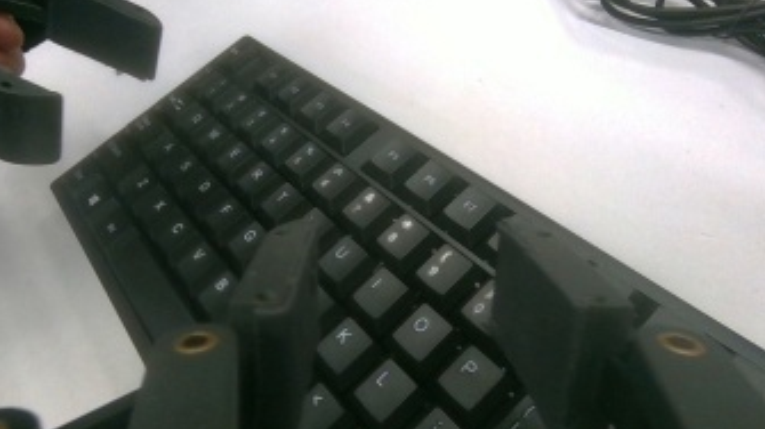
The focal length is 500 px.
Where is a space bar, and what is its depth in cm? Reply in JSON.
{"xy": [163, 311], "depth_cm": 17.7}
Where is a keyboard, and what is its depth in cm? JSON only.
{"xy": [256, 151], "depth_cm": 21.3}
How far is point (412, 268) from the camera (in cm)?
16.0
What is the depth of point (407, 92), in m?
0.238
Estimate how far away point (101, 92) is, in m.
0.305
